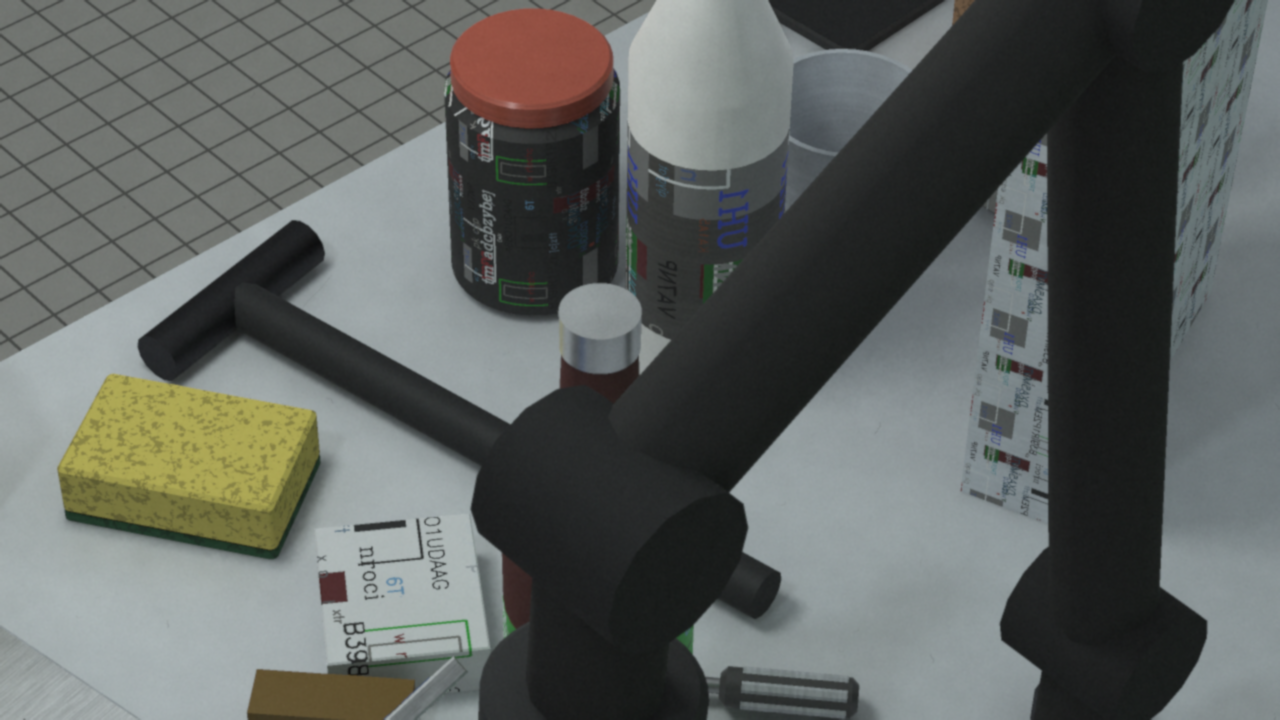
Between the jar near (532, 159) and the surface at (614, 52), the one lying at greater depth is the surface at (614, 52).
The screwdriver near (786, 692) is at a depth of 1.32 m.
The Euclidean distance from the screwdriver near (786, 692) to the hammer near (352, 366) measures 0.29 m.
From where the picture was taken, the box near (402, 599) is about 1.34 m away.
